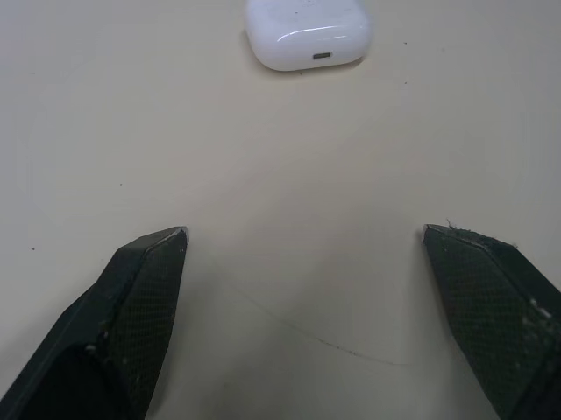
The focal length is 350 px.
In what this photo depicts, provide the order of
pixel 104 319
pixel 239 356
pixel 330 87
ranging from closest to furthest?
pixel 104 319 → pixel 239 356 → pixel 330 87

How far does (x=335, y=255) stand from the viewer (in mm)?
101

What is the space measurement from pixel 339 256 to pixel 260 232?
24 mm

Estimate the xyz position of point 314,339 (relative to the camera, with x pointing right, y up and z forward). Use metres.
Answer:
(0.008, -0.033, 0.090)

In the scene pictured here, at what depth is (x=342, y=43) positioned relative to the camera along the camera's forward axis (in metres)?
0.126

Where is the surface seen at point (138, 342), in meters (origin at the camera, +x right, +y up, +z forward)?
(-0.028, -0.025, 0.066)

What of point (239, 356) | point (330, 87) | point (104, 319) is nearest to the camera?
point (104, 319)

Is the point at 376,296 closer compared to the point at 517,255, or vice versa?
the point at 517,255

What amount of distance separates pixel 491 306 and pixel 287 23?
0.111 meters

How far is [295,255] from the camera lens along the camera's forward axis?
100mm

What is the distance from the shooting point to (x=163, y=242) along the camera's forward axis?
82 mm

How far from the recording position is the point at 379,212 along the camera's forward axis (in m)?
0.107

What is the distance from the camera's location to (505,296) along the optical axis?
2.55 inches

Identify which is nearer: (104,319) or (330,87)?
(104,319)

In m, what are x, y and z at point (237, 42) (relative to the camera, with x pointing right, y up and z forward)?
(-0.019, 0.070, 0.142)

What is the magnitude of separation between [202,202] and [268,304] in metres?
0.037

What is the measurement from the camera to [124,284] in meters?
0.064

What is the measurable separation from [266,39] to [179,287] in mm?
92

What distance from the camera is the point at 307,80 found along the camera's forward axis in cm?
13.3

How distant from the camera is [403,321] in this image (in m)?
0.093

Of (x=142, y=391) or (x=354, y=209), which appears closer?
(x=142, y=391)
